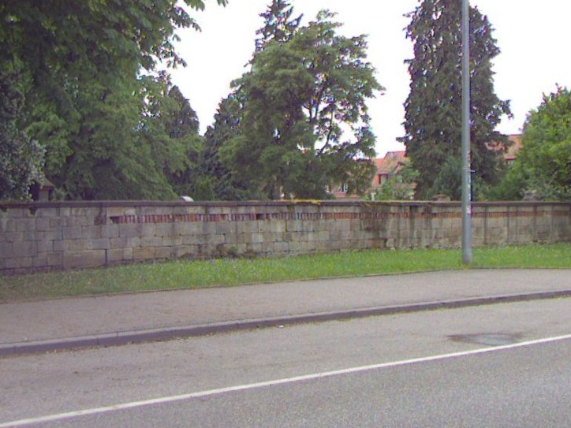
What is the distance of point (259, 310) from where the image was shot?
10.5 meters

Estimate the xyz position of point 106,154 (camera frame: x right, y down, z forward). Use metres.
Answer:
(-10.33, -3.26, 43.65)

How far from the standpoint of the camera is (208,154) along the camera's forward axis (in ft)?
228

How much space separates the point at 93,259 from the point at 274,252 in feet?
14.5

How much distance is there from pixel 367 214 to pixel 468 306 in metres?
9.08

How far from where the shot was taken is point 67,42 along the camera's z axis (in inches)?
547

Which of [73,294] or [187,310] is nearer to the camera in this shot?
[187,310]

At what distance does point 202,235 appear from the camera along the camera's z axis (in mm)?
17358

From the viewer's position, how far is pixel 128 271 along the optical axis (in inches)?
540

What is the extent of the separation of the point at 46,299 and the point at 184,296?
2.02 metres

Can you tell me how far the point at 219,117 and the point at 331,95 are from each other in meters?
13.1

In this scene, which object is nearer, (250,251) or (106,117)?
(250,251)

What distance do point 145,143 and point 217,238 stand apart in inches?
849

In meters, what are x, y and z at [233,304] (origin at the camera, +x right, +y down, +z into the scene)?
(-0.74, 1.21, 10.87)

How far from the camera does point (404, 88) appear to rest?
190 feet

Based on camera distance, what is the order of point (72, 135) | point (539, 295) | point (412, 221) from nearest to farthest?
point (539, 295), point (412, 221), point (72, 135)

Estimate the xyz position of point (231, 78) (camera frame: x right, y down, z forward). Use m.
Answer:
(-3.74, -8.91, 52.72)

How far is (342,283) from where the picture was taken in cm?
1364

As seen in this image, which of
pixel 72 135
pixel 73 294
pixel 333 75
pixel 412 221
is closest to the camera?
pixel 73 294

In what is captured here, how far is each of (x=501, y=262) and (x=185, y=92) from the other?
63.4m

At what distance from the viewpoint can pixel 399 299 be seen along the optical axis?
1213cm

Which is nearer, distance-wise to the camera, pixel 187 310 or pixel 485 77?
pixel 187 310

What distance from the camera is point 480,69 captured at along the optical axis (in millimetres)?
54447
